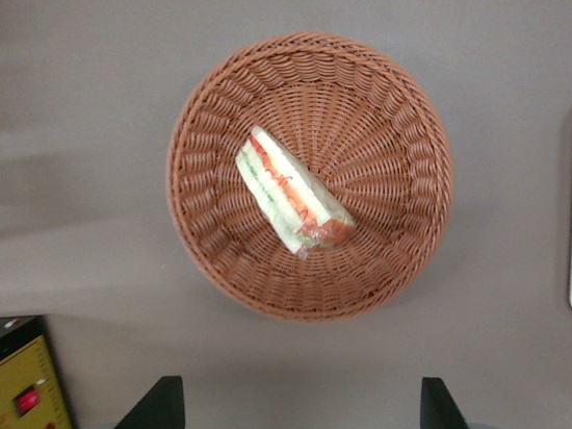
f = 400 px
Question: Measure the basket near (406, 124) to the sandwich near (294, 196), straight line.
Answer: about 5.7 in

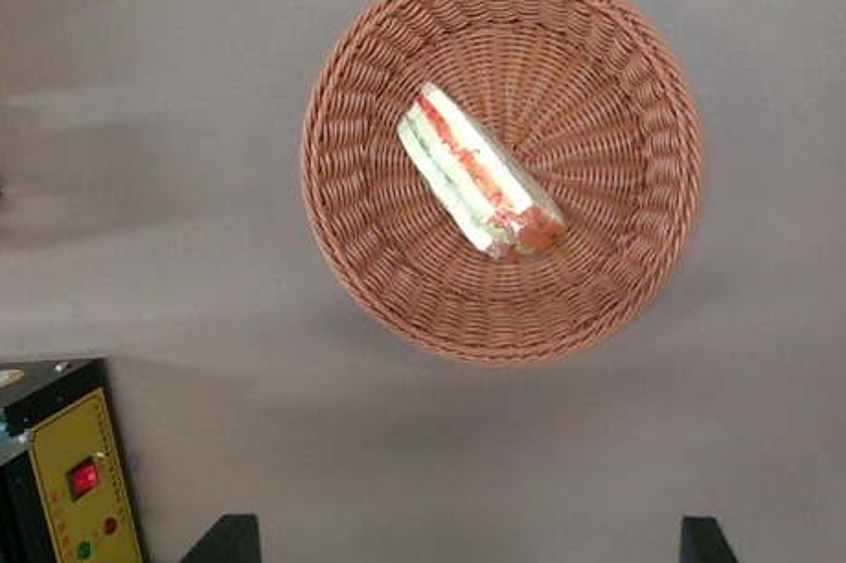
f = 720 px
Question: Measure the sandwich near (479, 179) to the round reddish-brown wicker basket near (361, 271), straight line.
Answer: about 5.4 in

